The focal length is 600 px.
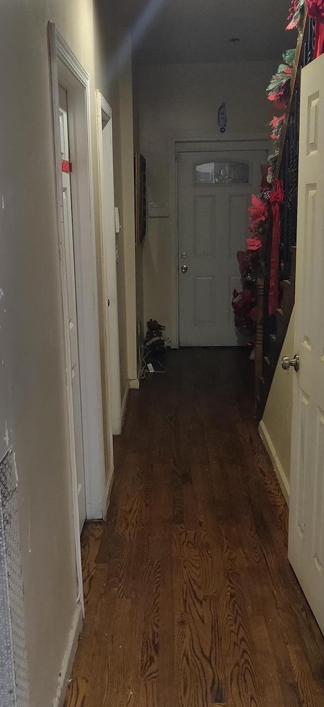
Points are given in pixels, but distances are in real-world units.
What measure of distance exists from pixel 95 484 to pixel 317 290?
1.35 meters

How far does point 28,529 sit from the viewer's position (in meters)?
1.39

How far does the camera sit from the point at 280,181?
3204mm

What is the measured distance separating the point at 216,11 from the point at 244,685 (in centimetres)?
383

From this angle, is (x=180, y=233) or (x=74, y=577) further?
(x=180, y=233)

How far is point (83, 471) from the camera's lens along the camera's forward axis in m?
2.68

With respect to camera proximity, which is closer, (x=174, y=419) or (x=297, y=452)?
(x=297, y=452)

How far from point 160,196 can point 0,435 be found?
4.73 metres

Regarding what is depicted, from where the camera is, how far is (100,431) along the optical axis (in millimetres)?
2698

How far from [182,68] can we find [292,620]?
4738 mm

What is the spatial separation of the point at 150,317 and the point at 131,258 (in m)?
1.45

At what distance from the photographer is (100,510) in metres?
2.77

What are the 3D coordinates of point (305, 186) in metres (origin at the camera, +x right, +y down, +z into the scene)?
(0.51, -0.59, 2.12)

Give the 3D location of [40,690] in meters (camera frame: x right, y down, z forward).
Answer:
(-0.30, 0.84, 1.51)

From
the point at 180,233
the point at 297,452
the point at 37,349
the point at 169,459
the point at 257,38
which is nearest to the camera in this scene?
the point at 37,349

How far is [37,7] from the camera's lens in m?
1.51

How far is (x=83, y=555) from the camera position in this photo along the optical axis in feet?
8.26

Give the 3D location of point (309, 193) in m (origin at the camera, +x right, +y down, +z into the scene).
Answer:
(0.51, -0.55, 2.08)

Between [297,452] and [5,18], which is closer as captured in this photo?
[5,18]

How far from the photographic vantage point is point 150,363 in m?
5.26

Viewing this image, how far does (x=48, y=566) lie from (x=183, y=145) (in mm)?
4688

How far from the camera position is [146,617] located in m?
2.16

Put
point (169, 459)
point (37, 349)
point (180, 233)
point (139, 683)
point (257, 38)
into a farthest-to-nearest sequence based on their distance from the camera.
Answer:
point (180, 233) → point (257, 38) → point (169, 459) → point (139, 683) → point (37, 349)
